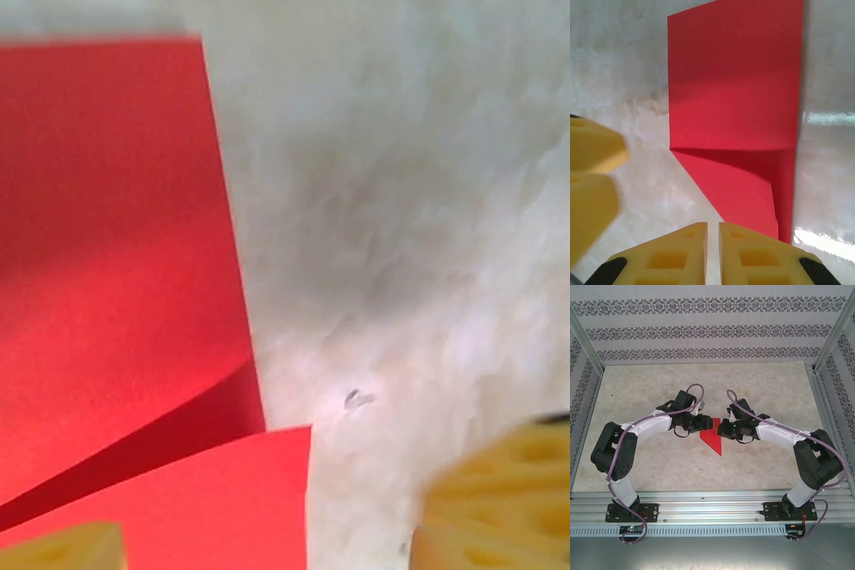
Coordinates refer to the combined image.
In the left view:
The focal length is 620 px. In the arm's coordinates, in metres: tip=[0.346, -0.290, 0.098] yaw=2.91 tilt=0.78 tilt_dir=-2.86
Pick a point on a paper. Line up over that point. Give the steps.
Paper: at (38, 245)
Spot straight below the gripper: (61, 439)
Gap right in the image ≈ -0.004 m
Gap up in the image ≈ 0.048 m
Image right, in the arm's axes = (cos(yaw), sin(yaw)) = (cos(2.91), sin(2.91)) = (-0.973, 0.230)
Image up, in the arm's axes = (-sin(yaw), cos(yaw)) = (-0.230, -0.973)
Move = gap right × image right + gap up × image up = -0.004 × (-0.973, 0.230) + 0.048 × (-0.230, -0.973) = (-0.007, -0.048) m
New position = tip + move = (0.346, -0.290) + (-0.007, -0.048) = (0.339, -0.338) m
Distance to move = √((-0.007)² + (-0.048)²) = 0.049 m
Lined up to begin with (within 0.02 m)? 0.049 ≥ 0.02, so no
